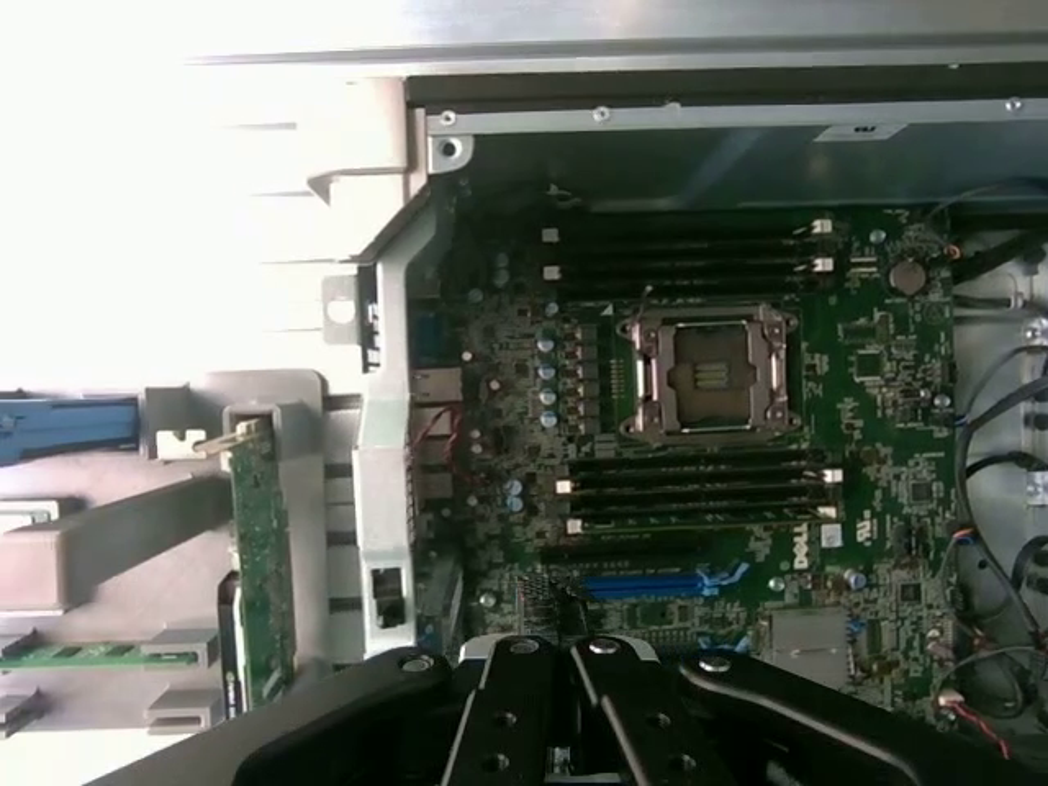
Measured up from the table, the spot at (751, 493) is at 2 cm.
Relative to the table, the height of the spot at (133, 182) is 0 cm.
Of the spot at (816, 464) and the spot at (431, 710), the spot at (431, 710) is higher.
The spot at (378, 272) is 15 cm above the table.
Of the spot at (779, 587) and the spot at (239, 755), the spot at (779, 587) is lower.
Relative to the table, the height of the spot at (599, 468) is 2 cm.
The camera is 37 cm above the table.
